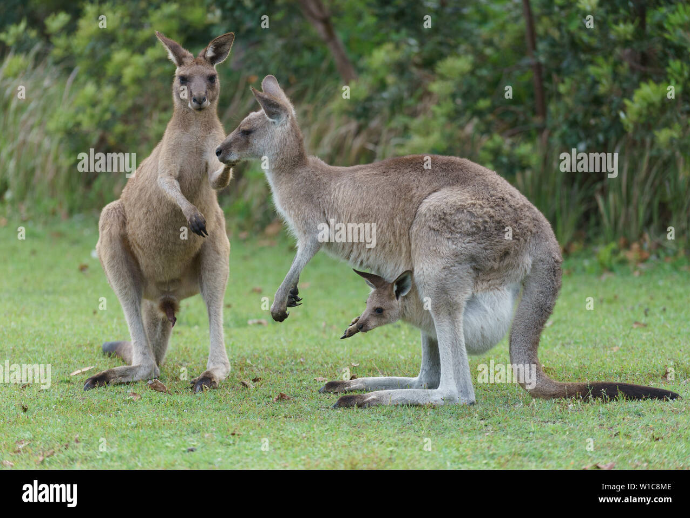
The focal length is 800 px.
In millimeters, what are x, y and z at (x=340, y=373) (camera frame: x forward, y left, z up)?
(5043, 27, -719)

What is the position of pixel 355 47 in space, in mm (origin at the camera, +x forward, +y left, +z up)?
(11515, -148, 3031)

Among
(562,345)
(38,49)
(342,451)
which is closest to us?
(342,451)

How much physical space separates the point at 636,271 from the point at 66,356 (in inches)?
213

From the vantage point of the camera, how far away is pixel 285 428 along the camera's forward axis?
3758 millimetres

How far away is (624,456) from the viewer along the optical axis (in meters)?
3.31

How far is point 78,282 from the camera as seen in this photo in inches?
317

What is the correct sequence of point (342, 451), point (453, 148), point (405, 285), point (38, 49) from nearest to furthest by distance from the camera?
point (342, 451) < point (405, 285) < point (453, 148) < point (38, 49)

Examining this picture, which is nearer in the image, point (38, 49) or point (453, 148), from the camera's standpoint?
point (453, 148)

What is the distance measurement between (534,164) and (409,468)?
19.7 feet

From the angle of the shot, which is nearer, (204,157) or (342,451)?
(342,451)

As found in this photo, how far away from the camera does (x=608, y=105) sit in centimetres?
821

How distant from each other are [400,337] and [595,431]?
2.73m

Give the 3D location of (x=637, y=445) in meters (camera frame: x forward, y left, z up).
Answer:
(3.45, -1.26, -0.80)

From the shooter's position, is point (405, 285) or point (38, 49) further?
point (38, 49)

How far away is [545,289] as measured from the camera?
13.6 feet

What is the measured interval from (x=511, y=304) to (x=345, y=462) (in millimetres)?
1420

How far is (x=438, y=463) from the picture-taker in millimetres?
3253

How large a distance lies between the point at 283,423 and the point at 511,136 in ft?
21.1

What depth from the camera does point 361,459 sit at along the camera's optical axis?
128 inches

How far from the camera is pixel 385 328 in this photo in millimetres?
6726

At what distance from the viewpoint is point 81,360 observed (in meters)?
5.17

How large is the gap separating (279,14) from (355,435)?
346 inches
